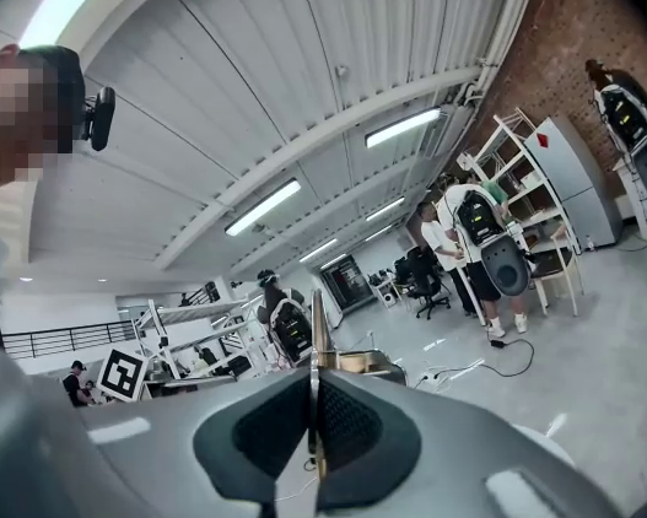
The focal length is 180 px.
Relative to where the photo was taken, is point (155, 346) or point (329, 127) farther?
point (155, 346)

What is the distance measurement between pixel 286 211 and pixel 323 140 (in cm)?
162.0

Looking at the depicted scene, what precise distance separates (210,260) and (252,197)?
5.697 feet

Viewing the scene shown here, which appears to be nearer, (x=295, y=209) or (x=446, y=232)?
(x=446, y=232)

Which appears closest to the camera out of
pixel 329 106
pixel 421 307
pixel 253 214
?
pixel 329 106

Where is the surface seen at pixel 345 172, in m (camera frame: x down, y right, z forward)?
(-1.531, 0.396, 3.150)

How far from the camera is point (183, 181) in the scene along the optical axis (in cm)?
162.5

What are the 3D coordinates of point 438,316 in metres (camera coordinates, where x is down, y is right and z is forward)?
(0.883, 1.870, 2.648)

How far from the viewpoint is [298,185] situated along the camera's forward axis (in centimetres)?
222.9

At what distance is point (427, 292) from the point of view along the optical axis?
2.81 m

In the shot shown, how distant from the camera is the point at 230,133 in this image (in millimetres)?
1498

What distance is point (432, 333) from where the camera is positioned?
2.21m

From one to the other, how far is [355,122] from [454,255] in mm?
1873

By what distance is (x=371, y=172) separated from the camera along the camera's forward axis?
355.1 cm

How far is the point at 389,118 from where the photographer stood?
231.6cm

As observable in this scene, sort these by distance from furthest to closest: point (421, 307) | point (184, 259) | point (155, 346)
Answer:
point (155, 346), point (421, 307), point (184, 259)

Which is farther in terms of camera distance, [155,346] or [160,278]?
[155,346]

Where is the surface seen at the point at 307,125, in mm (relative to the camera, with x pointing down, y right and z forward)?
(-1523, -163, 1892)

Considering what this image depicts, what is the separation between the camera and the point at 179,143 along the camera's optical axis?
4.142 ft

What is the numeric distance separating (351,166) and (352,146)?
47.0cm

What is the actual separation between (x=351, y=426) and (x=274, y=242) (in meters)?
4.03

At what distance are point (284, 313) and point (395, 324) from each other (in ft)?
9.35

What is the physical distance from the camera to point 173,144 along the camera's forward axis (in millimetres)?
1232
